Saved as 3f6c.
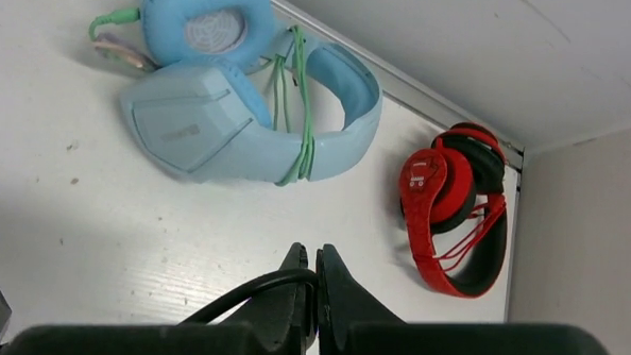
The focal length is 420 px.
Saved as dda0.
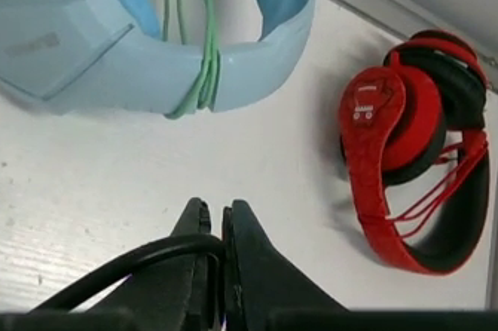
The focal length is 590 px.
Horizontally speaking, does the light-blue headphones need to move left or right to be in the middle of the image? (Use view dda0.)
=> Right.
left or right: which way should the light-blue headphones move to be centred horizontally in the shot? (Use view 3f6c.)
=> Right.
